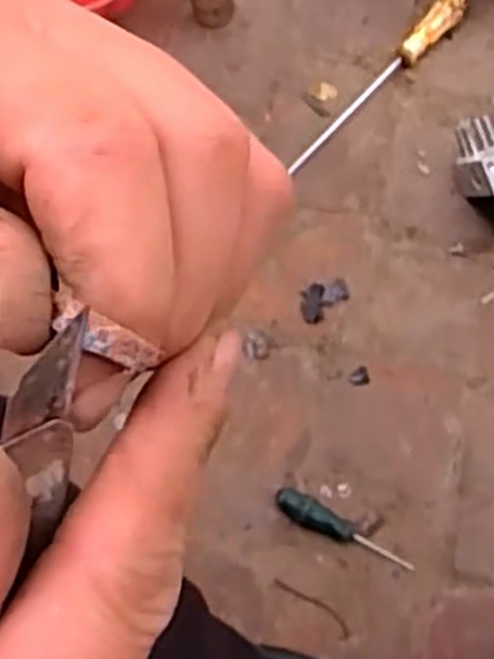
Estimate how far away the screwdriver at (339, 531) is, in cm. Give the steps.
Edges: (277, 490), (413, 571)
True span across the view ≈ 12.9 cm
Span in the image = √((413 − 277)² + (571 − 490)²) = 158 px
Focal length ≈ 900 px
Distance = focal length × true span / span in the image = 900 × 12.9 / 158 = 73.5 cm
